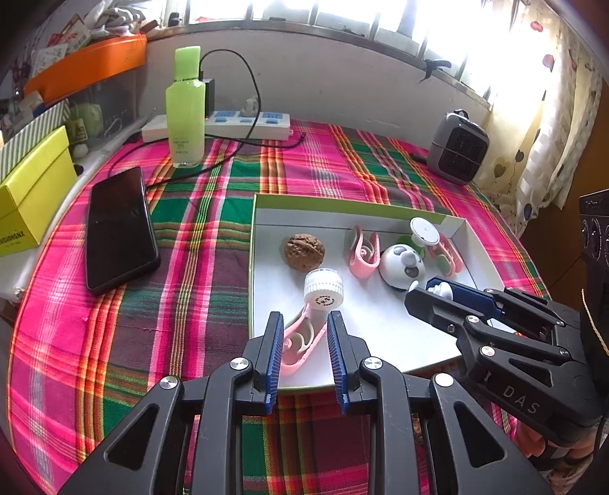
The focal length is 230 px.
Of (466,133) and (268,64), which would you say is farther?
(268,64)

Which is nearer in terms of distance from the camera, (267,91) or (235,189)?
(235,189)

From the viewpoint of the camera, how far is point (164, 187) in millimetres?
223

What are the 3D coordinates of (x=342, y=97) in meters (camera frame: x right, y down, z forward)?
(0.089, -0.377, 0.450)

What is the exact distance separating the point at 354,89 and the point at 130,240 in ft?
1.764

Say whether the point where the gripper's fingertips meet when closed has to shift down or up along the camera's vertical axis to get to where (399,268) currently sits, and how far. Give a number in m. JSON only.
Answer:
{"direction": "up", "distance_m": 0.027}

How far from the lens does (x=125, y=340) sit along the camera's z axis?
0.123 metres

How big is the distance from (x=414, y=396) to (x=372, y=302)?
0.390 feet

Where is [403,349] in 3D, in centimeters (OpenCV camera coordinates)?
(7.5, 6.9, 15.7)

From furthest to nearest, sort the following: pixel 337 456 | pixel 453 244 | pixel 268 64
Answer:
1. pixel 268 64
2. pixel 453 244
3. pixel 337 456

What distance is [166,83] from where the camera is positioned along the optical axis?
0.348m

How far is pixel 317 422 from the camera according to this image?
0.118 metres

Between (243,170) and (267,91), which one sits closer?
(243,170)

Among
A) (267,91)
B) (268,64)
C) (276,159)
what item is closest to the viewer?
(276,159)

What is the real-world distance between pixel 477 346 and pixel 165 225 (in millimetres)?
248

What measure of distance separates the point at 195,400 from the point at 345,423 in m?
0.101

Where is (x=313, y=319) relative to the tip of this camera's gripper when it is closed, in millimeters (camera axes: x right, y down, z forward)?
(6, 7, 28)

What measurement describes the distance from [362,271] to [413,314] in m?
0.059

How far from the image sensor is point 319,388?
103mm

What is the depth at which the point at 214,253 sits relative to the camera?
18.1cm

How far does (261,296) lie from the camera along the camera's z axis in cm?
16.5

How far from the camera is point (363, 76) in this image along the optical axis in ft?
1.338

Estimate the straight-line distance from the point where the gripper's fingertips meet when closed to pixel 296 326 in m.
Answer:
0.017

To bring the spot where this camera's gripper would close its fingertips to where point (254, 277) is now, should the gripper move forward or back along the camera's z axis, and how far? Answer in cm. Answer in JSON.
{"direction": "forward", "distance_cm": 4.2}

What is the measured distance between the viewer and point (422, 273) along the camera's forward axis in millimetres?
183

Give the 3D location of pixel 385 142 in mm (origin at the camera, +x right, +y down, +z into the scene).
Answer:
(170, -244, 429)

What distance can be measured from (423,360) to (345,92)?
0.546 metres
